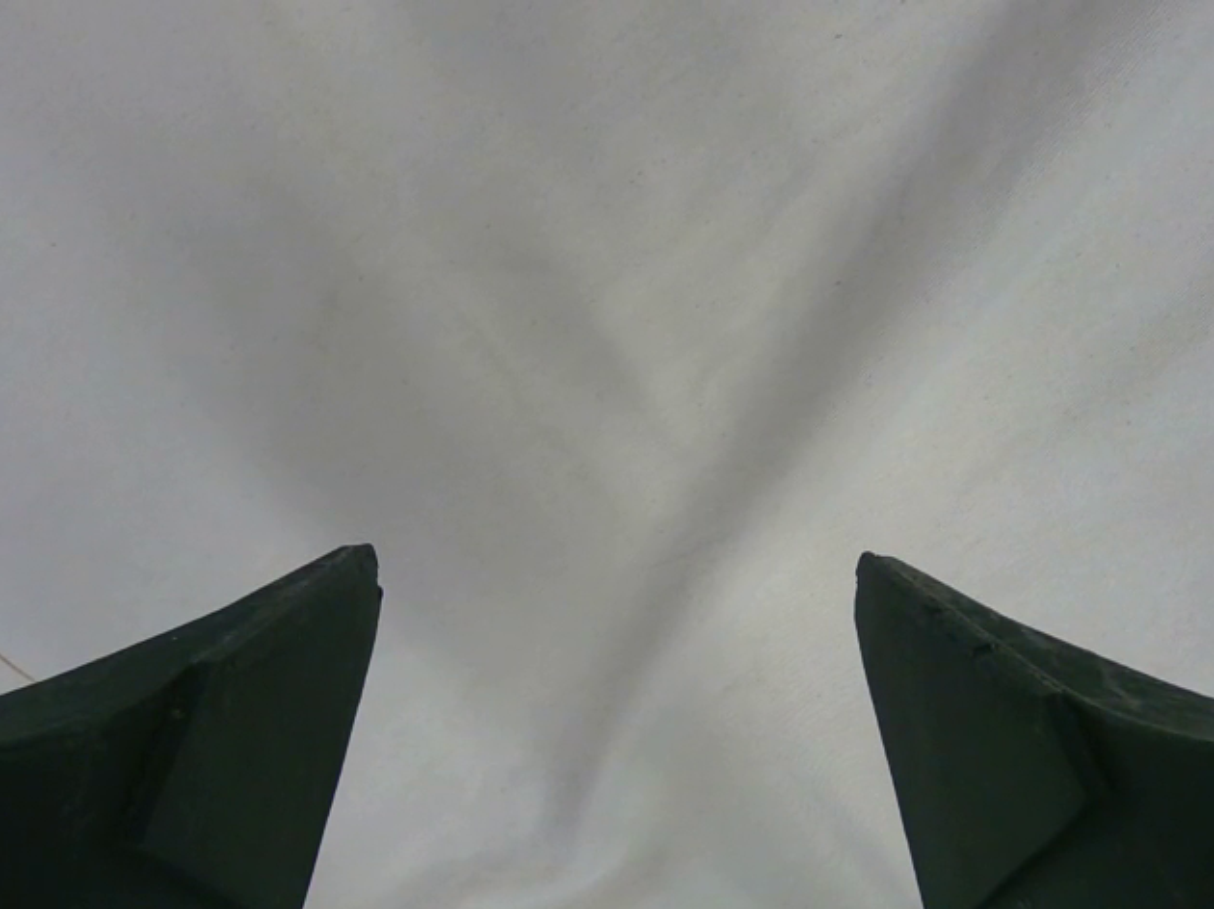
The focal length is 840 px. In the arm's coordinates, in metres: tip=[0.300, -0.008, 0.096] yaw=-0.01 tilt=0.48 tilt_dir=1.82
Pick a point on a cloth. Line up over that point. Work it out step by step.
Cloth: at (631, 303)
Spot straight below the gripper: (656, 413)
Gap right in the image ≈ -0.007 m
Gap up in the image ≈ 0.029 m
Image right, in the arm's axes = (cos(yaw), sin(yaw)) = (cos(-0.01), sin(-0.01)) = (1.000, -0.010)
Image up, in the arm's axes = (-sin(yaw), cos(yaw)) = (0.010, 1.000)
Move = gap right × image right + gap up × image up = -0.007 × (1.000, -0.010) + 0.029 × (0.010, 1.000) = (-0.007, 0.029) m
New position = tip + move = (0.300, -0.008) + (-0.007, 0.029) = (0.293, 0.021) m
Length of the move = √((-0.007)² + 0.029²) = 0.030 m
Lined up already (within 0.02 m)? 0.030 ≥ 0.02, so no
